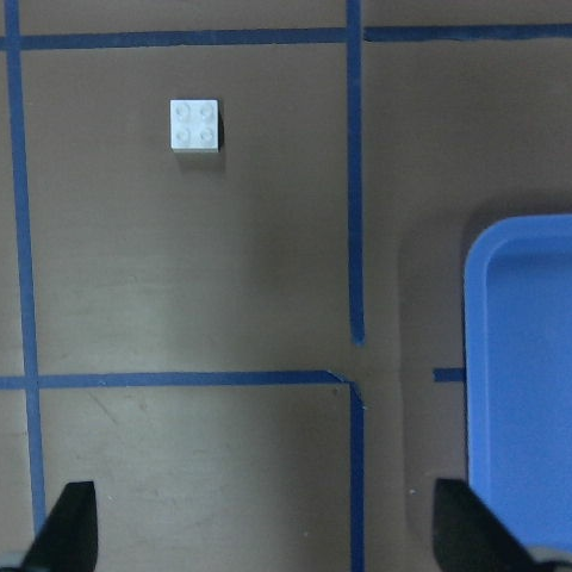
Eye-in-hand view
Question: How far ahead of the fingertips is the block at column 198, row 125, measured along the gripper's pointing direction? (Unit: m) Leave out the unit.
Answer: 0.234

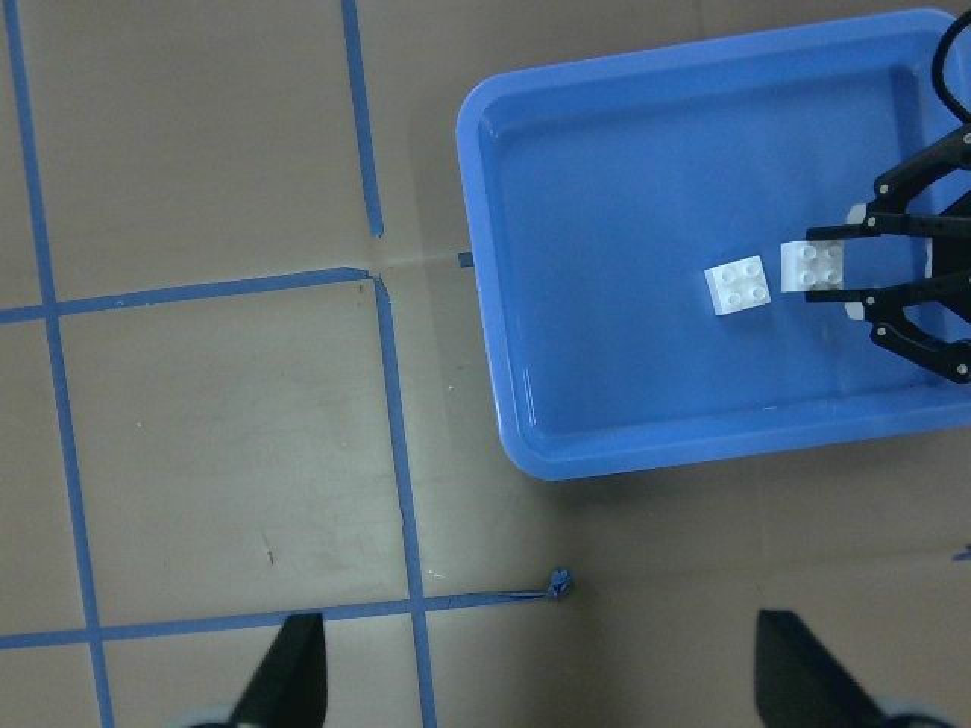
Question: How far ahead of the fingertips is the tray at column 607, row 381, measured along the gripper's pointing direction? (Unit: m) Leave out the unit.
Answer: 0.333

